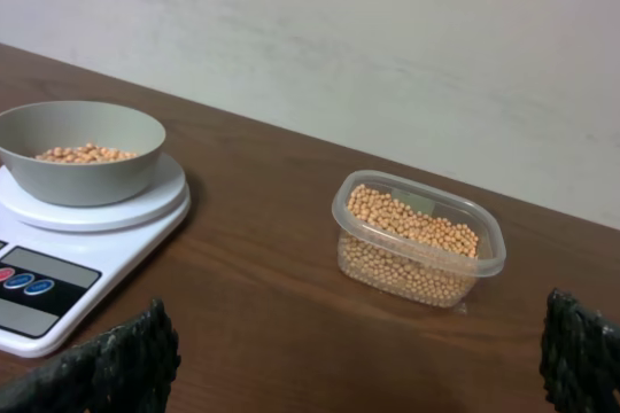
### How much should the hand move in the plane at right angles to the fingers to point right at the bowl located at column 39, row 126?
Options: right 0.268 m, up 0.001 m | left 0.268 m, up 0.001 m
left 0.268 m, up 0.001 m

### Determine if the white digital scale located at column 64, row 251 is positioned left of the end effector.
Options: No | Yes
Yes

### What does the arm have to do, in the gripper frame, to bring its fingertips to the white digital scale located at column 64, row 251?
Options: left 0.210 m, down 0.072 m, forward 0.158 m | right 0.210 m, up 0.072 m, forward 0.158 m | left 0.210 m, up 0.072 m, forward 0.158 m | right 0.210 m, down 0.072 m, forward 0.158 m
left 0.210 m, down 0.072 m, forward 0.158 m

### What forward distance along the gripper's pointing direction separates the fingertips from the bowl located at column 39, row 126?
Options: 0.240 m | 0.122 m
0.240 m

